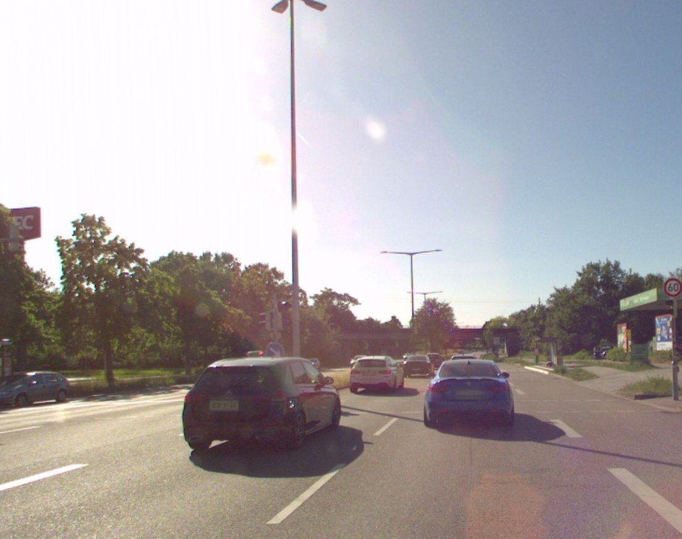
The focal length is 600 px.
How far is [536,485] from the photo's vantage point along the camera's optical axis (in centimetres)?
638

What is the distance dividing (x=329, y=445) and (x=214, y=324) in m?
49.9

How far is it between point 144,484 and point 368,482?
2722mm

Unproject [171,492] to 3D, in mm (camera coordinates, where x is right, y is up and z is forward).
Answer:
(-1890, -2554, 7212)

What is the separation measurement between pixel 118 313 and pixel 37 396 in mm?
20232

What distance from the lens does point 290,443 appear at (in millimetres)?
9513

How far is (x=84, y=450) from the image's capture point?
10.9 m

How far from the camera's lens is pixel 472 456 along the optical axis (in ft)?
27.9

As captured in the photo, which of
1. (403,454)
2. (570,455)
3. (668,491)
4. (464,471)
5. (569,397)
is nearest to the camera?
(668,491)

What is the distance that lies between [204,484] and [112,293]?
132 ft

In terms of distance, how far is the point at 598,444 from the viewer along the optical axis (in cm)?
901

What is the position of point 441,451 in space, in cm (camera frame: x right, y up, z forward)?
(159, -279, 901)

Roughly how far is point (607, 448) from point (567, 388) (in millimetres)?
17220

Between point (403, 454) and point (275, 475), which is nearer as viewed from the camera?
point (275, 475)

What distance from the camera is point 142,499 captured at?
7.04m

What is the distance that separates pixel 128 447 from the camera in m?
11.0

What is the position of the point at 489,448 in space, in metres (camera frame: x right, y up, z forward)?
(2.39, -2.83, 9.15)

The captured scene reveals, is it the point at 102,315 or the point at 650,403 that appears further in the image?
the point at 102,315

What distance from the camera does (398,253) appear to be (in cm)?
6324

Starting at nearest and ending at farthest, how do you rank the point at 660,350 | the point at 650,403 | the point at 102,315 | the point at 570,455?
the point at 570,455
the point at 650,403
the point at 660,350
the point at 102,315

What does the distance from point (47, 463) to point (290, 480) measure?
14.4 feet

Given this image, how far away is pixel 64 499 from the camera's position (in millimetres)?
7102

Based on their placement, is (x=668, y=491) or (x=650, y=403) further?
(x=650, y=403)
